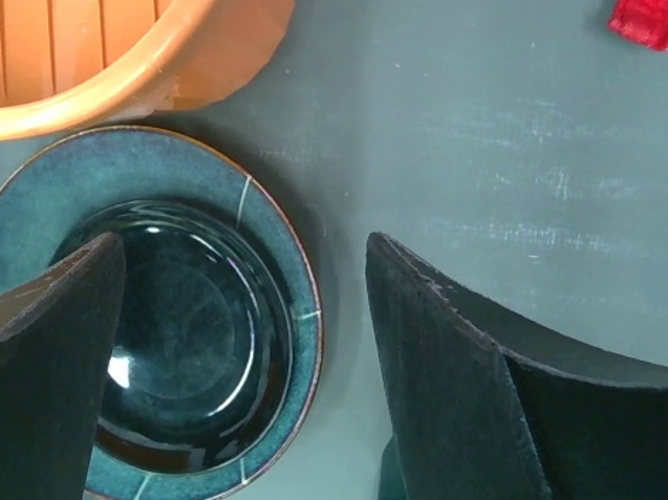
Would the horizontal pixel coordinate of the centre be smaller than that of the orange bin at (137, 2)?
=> no
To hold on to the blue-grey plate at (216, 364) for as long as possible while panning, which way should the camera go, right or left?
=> left
